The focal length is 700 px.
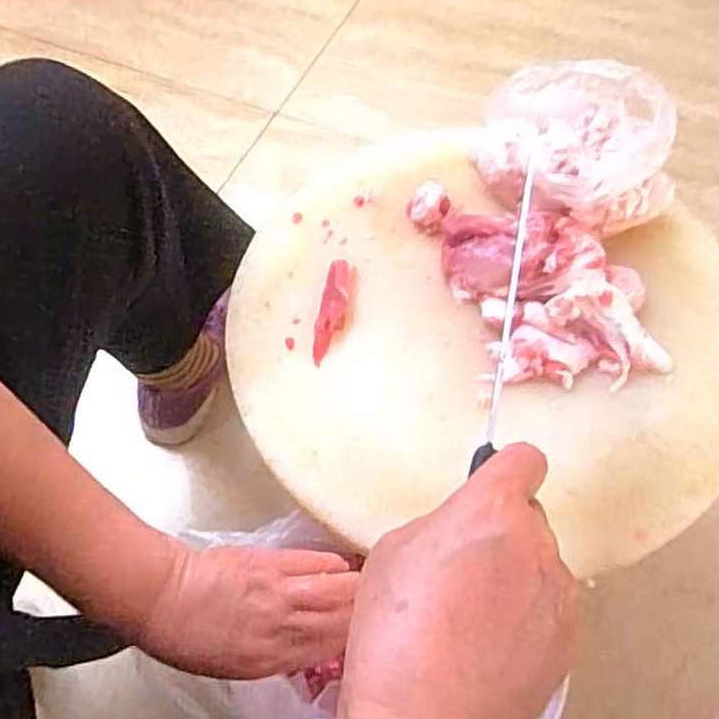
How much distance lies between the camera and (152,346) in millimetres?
668

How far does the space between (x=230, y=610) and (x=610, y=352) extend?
0.325 m

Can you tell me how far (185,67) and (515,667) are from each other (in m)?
1.151

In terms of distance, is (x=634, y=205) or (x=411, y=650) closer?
(x=411, y=650)

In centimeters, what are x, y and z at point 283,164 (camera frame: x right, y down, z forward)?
(-11.4, -29.4, 106.2)

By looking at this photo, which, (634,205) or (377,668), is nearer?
(377,668)

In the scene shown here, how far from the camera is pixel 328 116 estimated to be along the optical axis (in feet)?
3.605

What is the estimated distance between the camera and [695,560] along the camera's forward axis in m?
0.739

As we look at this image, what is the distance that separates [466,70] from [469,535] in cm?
104.3

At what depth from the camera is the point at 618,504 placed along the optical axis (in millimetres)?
479

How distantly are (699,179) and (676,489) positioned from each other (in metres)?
0.677

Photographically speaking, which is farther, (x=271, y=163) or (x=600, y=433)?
(x=271, y=163)

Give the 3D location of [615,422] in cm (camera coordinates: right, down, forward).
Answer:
(18.7, 4.6, 50.8)

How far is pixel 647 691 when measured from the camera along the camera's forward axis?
0.680 m

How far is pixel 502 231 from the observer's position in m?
0.545

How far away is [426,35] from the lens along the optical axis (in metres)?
1.185

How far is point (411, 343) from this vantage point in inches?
21.65

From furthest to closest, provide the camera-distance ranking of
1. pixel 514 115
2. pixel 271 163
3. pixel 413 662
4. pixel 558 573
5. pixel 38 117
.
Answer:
pixel 271 163, pixel 514 115, pixel 38 117, pixel 558 573, pixel 413 662

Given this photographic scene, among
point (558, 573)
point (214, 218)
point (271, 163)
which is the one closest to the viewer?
point (558, 573)

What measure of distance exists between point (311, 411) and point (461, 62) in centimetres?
83.6

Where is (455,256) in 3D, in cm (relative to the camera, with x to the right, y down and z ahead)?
(7.6, -8.2, 55.8)

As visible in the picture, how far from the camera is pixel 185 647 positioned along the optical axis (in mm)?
403
